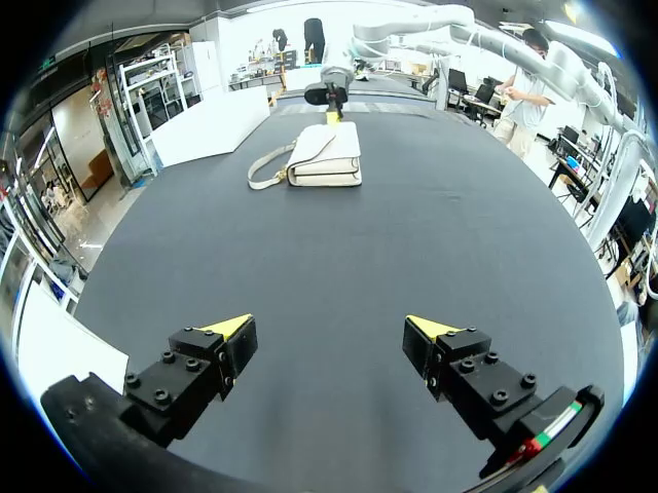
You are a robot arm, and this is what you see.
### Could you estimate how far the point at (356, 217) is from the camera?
about 0.346 meters

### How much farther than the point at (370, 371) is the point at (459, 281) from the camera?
about 0.060 meters

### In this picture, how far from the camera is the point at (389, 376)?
about 0.190 meters

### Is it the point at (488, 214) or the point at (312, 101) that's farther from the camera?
the point at (312, 101)

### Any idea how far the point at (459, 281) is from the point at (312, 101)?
about 0.568 meters

